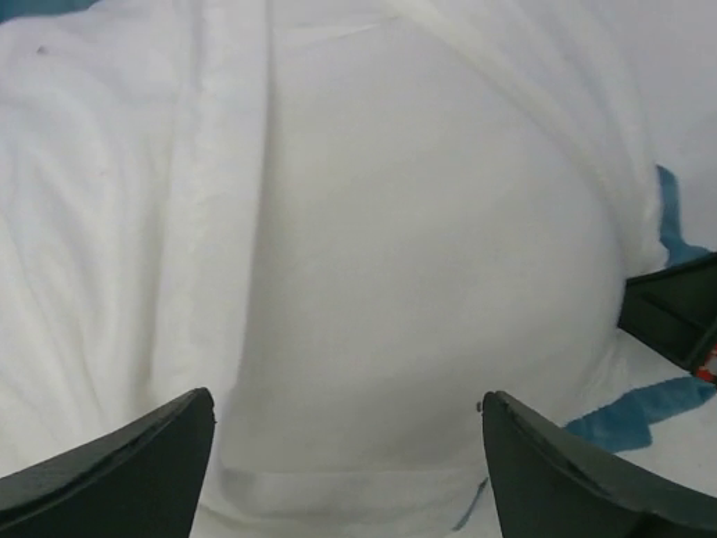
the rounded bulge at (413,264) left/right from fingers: 20 millimetres right
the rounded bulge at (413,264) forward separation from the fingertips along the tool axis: 74 millimetres
